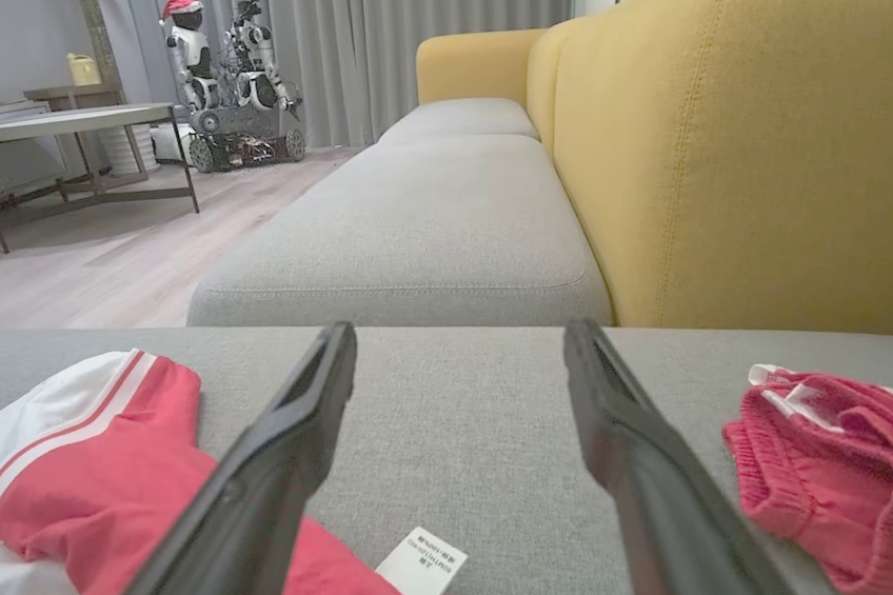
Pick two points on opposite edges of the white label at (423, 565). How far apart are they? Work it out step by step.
Physical size: about 2.5 cm
Opposite edges: (400, 544), (447, 586)
Size in the image = sqrt((447 - 400)^2 + (586 - 544)^2) = 63 px
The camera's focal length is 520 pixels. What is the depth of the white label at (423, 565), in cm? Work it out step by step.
Distance from the camera = focal length * physical size / size in the image = 520 * 2.5 / 63 = 20.6 cm
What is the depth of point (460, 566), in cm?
23.4
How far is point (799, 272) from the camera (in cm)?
52.4
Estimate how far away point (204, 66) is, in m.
3.376
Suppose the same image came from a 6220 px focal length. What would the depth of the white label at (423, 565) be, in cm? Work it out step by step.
Distance from the camera = focal length * physical size / size in the image = 6220 * 2.5 / 63 = 246.8 cm
